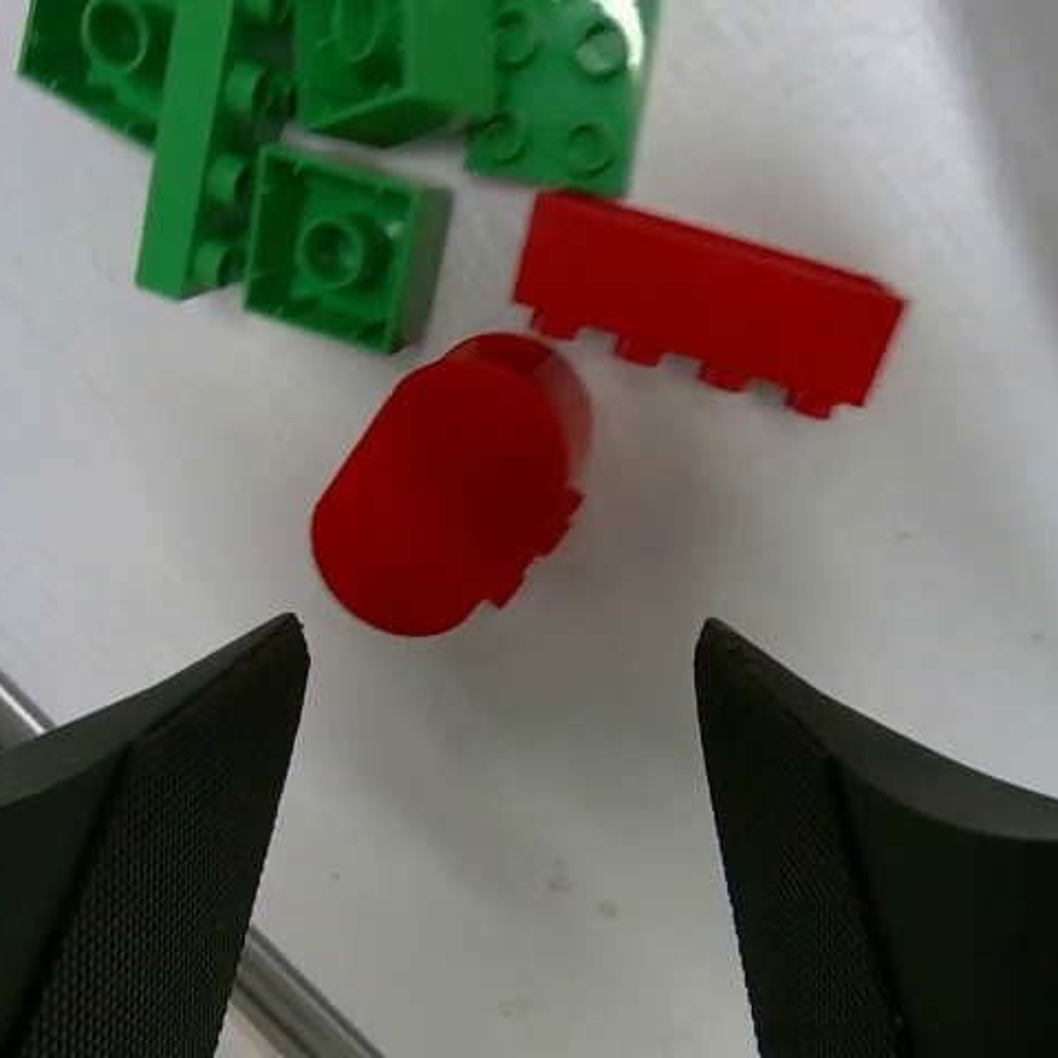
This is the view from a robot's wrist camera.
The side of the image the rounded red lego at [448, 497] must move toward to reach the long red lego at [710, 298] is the right.
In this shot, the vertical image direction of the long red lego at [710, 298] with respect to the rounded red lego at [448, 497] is up.
